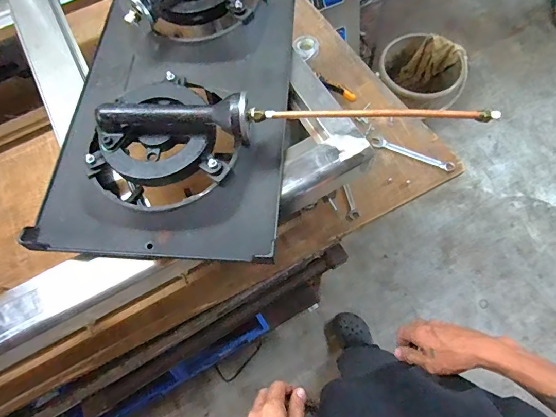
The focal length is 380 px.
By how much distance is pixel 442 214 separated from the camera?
4.909ft

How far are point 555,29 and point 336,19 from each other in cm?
123.3

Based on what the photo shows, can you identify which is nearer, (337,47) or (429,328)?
(429,328)

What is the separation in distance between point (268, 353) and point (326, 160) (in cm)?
99.9

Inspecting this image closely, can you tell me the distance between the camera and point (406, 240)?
1478 mm

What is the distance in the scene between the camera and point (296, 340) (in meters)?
1.36

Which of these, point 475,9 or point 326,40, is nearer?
point 326,40

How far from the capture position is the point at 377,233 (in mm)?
1483

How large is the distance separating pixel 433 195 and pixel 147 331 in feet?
4.01

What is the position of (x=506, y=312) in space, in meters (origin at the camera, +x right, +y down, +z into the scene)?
(0.802, 0.365, 1.346)

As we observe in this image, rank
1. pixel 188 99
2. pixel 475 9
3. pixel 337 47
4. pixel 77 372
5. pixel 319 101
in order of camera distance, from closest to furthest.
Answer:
pixel 188 99
pixel 319 101
pixel 77 372
pixel 337 47
pixel 475 9

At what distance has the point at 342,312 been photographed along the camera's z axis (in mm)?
1372

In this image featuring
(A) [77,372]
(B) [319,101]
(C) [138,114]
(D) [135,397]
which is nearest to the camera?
(C) [138,114]

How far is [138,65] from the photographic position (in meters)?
0.55

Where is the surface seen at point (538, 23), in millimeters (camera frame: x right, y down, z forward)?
(1198, -848, 1760)

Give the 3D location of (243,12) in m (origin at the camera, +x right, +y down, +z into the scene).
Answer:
(-0.048, -0.276, 0.538)

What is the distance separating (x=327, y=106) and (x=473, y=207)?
3.980ft

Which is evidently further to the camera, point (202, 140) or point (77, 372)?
point (77, 372)

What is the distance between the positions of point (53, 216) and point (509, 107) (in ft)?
6.03

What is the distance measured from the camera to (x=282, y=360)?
4.354ft

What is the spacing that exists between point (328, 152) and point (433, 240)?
3.651ft

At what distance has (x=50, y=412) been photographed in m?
0.67

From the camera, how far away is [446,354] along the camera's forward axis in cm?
50.2
